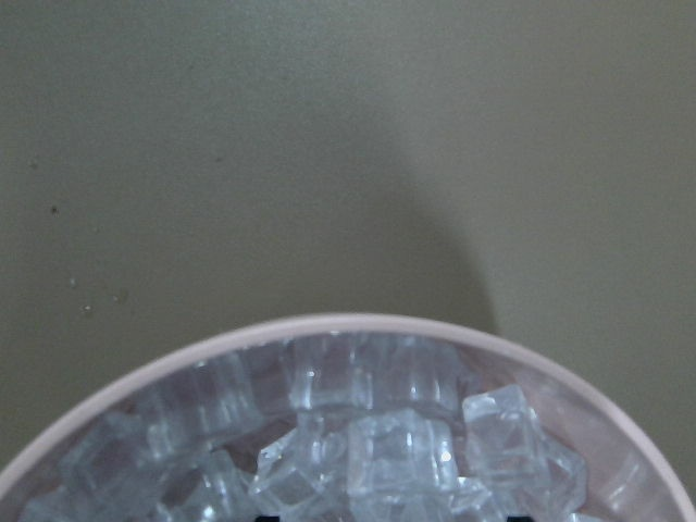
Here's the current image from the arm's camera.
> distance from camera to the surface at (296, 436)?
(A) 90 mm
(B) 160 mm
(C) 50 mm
B
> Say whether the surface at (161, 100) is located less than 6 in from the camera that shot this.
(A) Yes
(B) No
B
